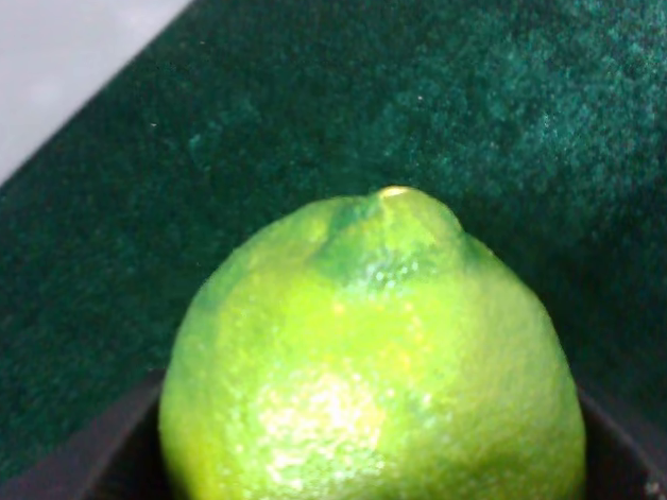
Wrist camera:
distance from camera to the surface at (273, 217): 22.8 cm
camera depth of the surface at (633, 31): 24.7 cm
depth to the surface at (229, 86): 24.3 cm
